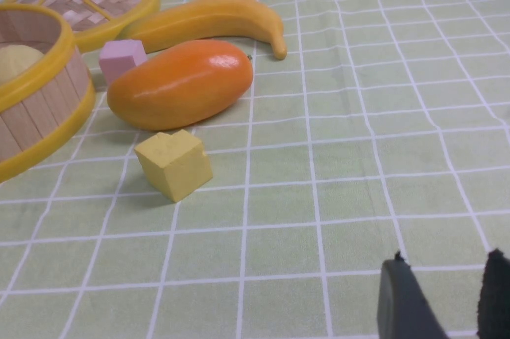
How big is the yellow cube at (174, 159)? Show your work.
True size ≈ 4.9 cm
Edge pixels: (159, 133), (192, 191)
Apparent size = √((192 - 159)² + (191 - 133)²) = 67 px
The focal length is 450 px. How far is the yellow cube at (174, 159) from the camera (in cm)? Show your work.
Depth = focal length · true size / apparent size = 450 · 4.9 / 67 = 32.9 cm
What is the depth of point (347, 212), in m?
0.298
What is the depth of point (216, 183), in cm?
33.1
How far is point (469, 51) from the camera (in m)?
0.430
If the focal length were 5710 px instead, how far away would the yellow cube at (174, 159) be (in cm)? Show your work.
Depth = focal length · true size / apparent size = 5710 · 4.9 / 67 = 417.6 cm
